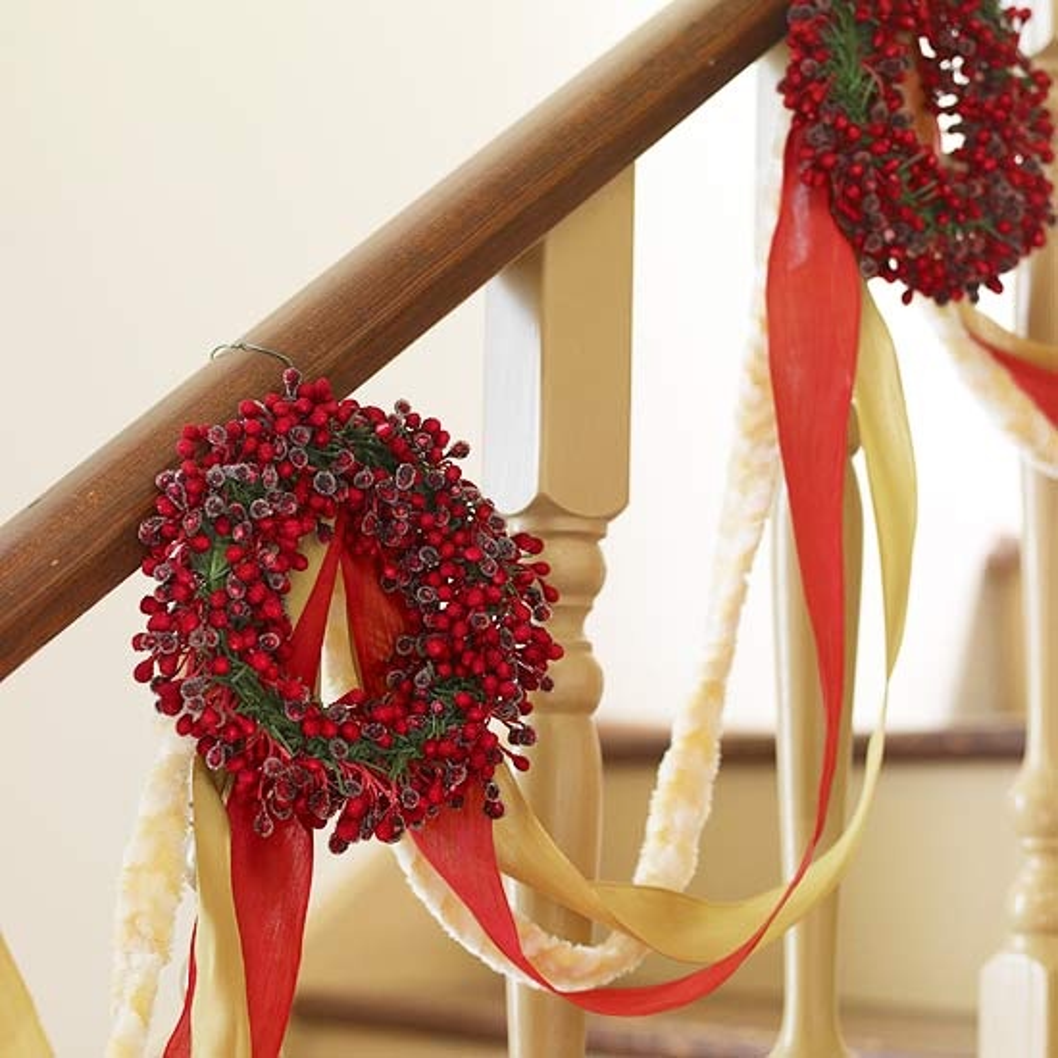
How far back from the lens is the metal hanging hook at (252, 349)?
1.027 meters.
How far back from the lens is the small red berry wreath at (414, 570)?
1.028 meters.
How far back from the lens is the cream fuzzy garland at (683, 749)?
1.150 meters.
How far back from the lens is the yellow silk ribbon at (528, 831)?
1.063 meters.
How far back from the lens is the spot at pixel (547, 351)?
1.124 meters.
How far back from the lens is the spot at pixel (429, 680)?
1.027 meters.
